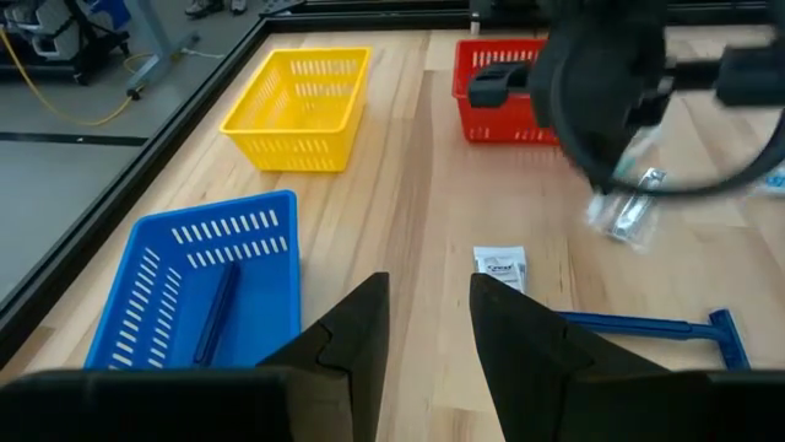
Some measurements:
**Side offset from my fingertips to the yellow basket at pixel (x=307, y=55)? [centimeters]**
10.8 centimeters left.

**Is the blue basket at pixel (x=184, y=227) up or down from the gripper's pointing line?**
Down.

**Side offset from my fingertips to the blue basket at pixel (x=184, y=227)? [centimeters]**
16.1 centimeters left.

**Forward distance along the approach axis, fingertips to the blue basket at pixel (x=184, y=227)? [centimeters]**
16.6 centimeters.

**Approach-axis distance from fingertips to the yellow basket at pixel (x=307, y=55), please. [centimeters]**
37.2 centimeters.

